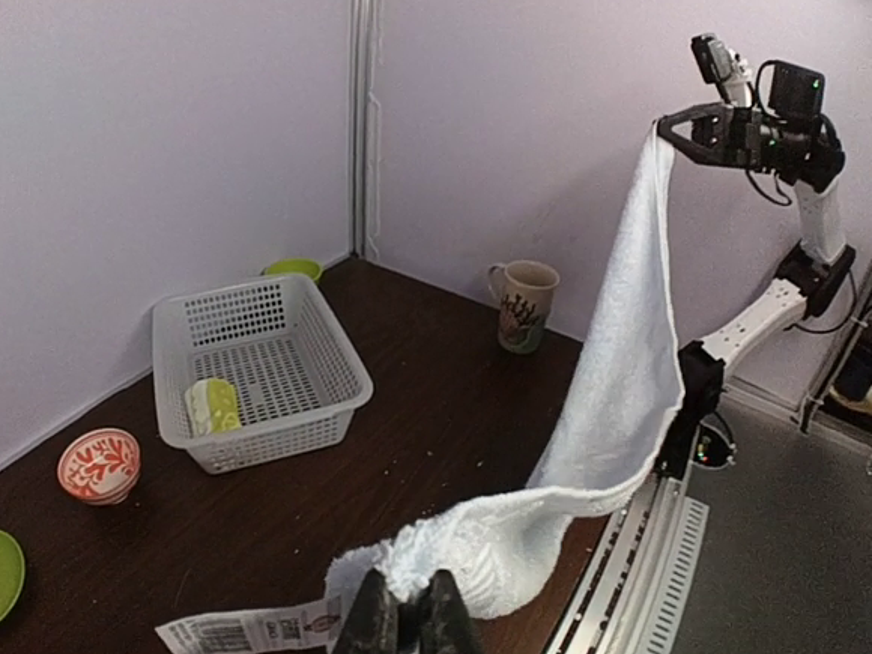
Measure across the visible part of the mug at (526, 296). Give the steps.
Real span ≈ 15.3 cm
Edges: (521, 260), (534, 349)
Span in pixels = √((534 − 521)² + (349 − 260)²) = 90 px
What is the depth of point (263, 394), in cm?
73.2
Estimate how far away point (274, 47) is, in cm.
77.9
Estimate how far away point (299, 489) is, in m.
0.60
